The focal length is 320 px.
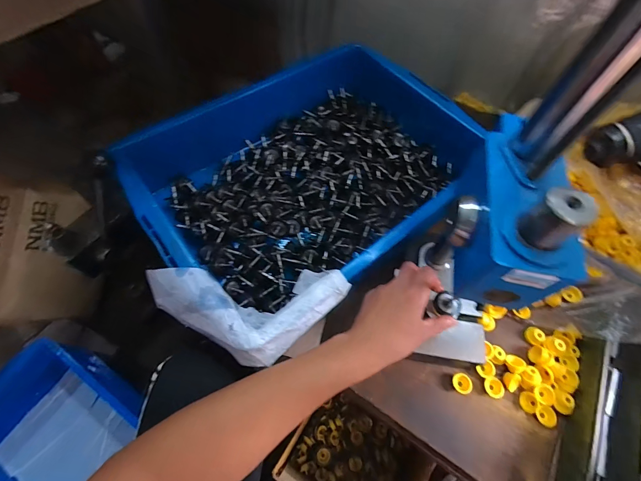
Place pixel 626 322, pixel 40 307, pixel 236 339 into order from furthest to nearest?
pixel 40 307
pixel 626 322
pixel 236 339

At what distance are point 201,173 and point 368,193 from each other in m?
0.296

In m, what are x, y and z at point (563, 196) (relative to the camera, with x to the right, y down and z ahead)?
(0.157, -0.029, 0.206)

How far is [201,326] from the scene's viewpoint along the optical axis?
36.2cm

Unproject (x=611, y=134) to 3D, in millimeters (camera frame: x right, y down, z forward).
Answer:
(407, -148, 444)

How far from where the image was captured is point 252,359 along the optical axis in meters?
0.343

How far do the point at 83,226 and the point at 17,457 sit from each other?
1.617 ft

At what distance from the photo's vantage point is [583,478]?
35.6cm

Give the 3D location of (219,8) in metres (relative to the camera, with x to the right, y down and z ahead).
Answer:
(-0.222, -0.511, 0.700)

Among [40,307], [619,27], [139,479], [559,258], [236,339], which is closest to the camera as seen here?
[619,27]

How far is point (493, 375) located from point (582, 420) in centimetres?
10.4

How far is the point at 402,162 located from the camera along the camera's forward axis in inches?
22.74

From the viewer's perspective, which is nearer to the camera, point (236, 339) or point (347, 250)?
point (236, 339)

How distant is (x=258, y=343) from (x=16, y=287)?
0.658 meters

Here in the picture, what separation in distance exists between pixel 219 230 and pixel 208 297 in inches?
6.77

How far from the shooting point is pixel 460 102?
2.242 ft

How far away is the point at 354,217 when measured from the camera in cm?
52.8

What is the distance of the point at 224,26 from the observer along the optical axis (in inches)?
28.59

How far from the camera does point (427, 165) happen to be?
0.589 meters

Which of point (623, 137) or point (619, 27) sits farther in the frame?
point (623, 137)

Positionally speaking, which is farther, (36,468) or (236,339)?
(36,468)

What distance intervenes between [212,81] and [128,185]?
1.562 ft

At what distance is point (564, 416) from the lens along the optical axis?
41.7cm
